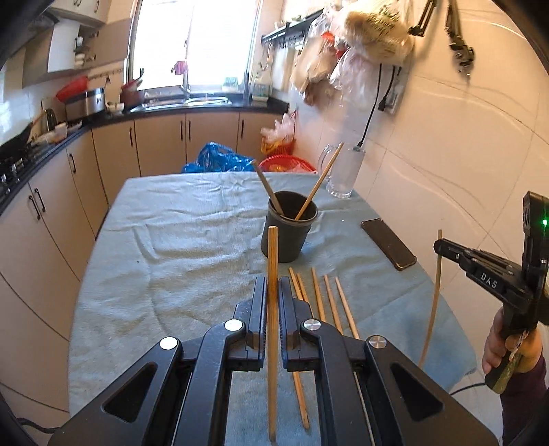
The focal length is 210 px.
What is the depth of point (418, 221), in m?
0.546
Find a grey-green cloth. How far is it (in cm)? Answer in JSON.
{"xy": [176, 256], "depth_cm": 33.6}
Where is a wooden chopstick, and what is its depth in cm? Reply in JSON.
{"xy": [309, 199], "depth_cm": 34.7}
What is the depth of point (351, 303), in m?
0.320
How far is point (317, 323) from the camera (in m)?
0.079
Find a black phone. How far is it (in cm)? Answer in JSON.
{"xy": [380, 233], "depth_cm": 47.6}
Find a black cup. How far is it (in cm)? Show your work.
Position in the image: (292, 233)
Endpoints: (266, 217), (306, 236)
Apparent size = sqrt((306 - 266)^2 + (236 - 217)^2) = 44 px
Actual size: about 7.1 cm
Depth = focal length * actual size / apparent size = 210 * 7.1 / 44 = 33.9 cm
